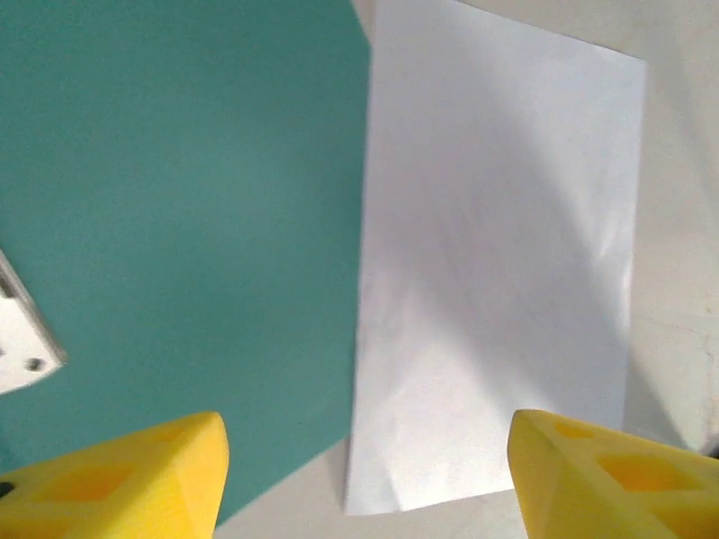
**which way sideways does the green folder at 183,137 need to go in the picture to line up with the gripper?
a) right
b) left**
a)

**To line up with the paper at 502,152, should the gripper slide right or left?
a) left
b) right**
b)

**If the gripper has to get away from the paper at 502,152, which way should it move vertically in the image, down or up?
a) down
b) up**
a)

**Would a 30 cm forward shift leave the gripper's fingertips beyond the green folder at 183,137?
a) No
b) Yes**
b)

